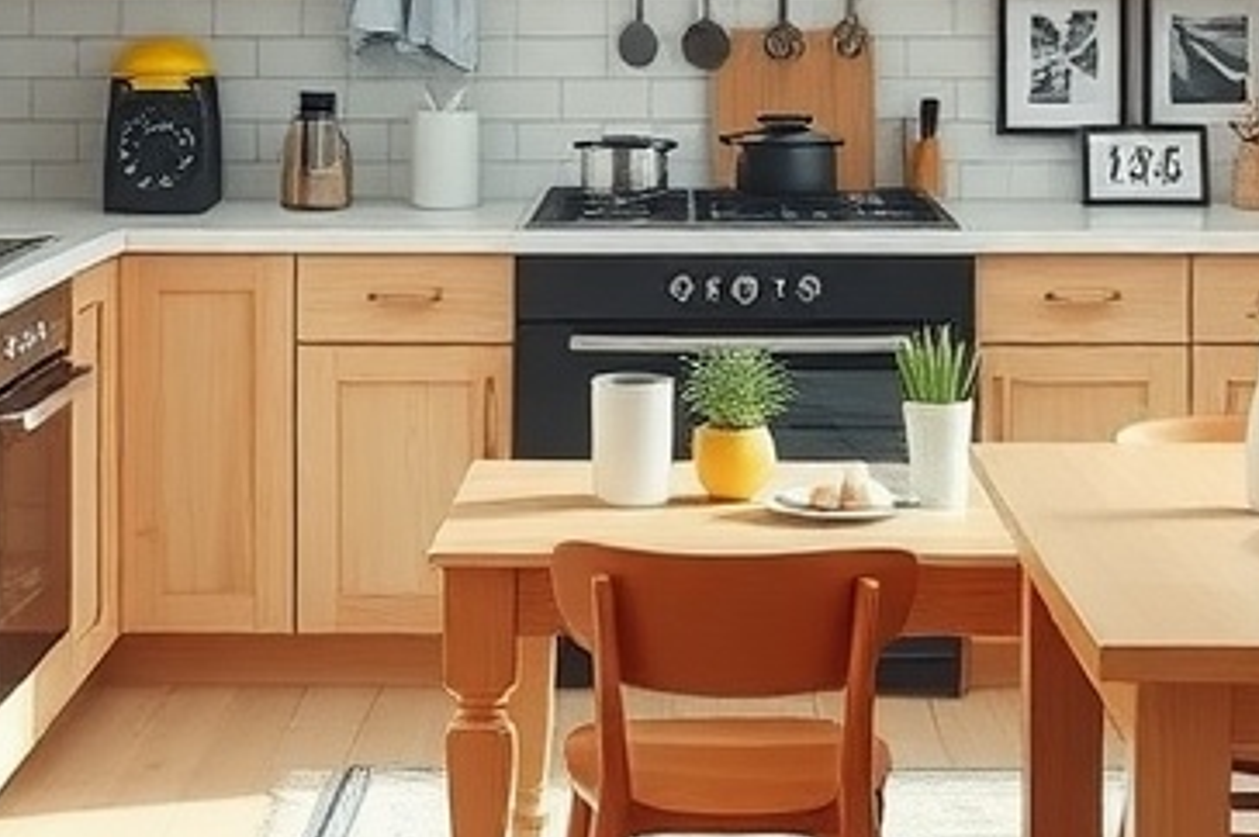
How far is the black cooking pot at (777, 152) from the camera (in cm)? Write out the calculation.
Edges: (728, 144), (840, 144)
Physical span ~ 22.2 cm
Apparent span = 840 - 728 = 112 px
Focal length ~ 3170 px
Depth = focal length * physical span / apparent span = 3170 * 22.2 / 112 = 628.3 cm
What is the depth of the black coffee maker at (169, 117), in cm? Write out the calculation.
Edges: (160, 37), (160, 218)
Physical span ~ 35.6 cm
Apparent span = 218 - 37 = 181 px
Depth = focal length * physical span / apparent span = 3170 * 35.6 / 181 = 623.5 cm
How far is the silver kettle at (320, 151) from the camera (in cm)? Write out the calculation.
Edges: (316, 89), (316, 215)
Physical span ~ 24.9 cm
Apparent span = 215 - 89 = 126 px
Depth = focal length * physical span / apparent span = 3170 * 24.9 / 126 = 626.5 cm
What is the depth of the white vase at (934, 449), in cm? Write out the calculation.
Edges: (939, 403), (939, 511)
Physical span ~ 14.5 cm
Apparent span = 511 - 403 = 108 px
Depth = focal length * physical span / apparent span = 3170 * 14.5 / 108 = 425.6 cm
